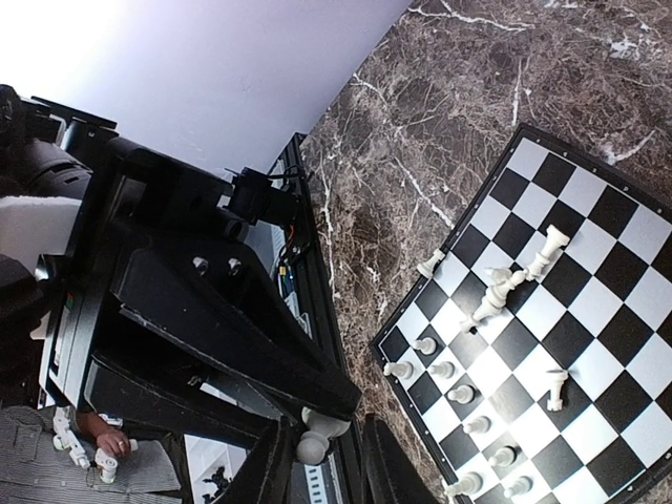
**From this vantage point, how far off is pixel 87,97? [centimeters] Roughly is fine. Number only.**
58

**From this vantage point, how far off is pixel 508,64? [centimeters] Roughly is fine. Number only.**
33

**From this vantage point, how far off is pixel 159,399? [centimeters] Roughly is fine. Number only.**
9

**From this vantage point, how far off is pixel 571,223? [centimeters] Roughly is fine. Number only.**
23

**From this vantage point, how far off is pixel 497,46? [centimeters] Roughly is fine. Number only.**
34

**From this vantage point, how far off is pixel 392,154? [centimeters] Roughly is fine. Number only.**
47

